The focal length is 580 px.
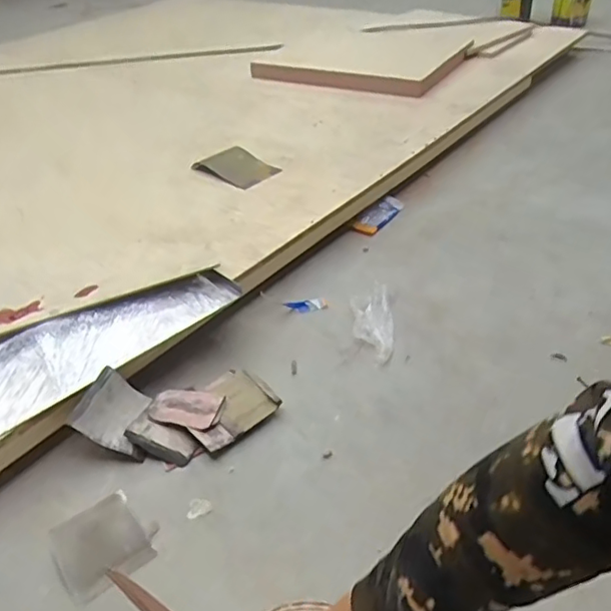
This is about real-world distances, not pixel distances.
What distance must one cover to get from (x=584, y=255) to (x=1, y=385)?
3.763 ft

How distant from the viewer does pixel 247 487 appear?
872mm

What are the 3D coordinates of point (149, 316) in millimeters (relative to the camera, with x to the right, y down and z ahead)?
(-277, 19, 1027)

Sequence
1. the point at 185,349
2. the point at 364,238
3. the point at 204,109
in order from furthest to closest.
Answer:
1. the point at 204,109
2. the point at 364,238
3. the point at 185,349

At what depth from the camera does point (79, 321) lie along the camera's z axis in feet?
3.319

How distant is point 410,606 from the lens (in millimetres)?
383

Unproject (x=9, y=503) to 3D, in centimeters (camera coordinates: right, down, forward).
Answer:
(-43.5, 29.1, 84.9)

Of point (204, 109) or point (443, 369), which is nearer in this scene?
point (443, 369)

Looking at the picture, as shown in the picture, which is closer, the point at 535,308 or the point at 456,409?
the point at 456,409

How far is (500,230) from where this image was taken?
1.258m

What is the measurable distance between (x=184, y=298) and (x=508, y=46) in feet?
5.280

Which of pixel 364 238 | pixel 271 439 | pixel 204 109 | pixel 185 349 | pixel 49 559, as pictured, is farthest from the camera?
pixel 204 109

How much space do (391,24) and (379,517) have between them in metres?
2.075

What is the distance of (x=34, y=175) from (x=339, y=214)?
33.12 inches

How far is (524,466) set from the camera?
34.1 cm

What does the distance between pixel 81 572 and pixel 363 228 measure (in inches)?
36.34

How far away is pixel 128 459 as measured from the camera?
35.17 inches

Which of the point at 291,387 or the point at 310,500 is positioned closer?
the point at 310,500

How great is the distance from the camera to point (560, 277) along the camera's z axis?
1196mm

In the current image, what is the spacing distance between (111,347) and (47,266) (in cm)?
29.8

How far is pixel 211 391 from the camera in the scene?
99.3cm

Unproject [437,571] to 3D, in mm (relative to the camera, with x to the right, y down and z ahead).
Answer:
(84, 170, 370)

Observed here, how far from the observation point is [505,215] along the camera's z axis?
1.300 m
